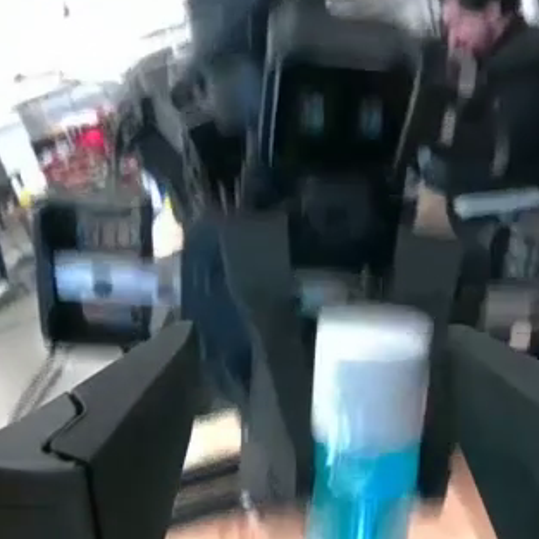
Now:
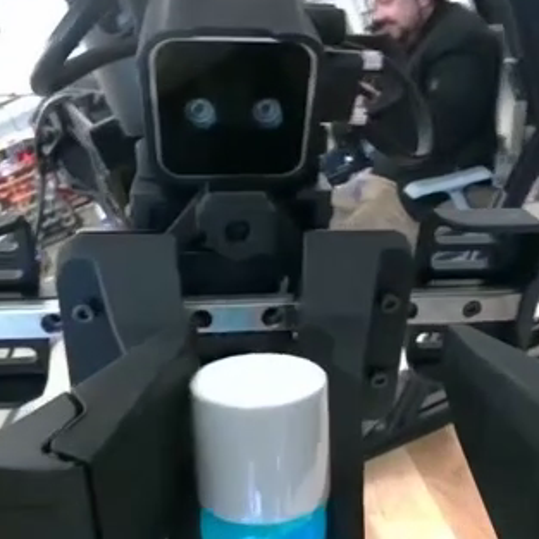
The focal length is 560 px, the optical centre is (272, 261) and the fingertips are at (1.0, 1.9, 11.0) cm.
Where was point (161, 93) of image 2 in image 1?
[280, 101]
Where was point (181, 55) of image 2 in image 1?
[301, 71]
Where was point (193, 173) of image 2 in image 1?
[298, 166]
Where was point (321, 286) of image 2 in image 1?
[411, 269]
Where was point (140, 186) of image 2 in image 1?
[249, 174]
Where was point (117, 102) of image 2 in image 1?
[221, 102]
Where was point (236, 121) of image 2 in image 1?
[342, 126]
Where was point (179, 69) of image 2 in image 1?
[298, 82]
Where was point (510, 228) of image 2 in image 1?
out of view
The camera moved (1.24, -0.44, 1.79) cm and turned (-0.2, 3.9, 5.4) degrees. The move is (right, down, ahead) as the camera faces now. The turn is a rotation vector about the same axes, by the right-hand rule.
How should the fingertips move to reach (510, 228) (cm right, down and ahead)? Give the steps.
Same point in image 1: out of view, so can't triangulate
Depth by eye ≈ 16.0 cm
Right of the camera = (x - centre x) × depth / focal length = (510 - 272) × 16.0 / 560 = 6.8 cm
Down from the camera = (y - centre y) × depth / focal length = (228 - 261) × 16.0 / 560 = -0.9 cm
From the fingertips = (right, down, depth) - fingertips = (6.8, -0.9, 16.0) - (1.0, 1.9, 11.0) = (5.8, -2.8, 5.0) cm
Between the fingers? no
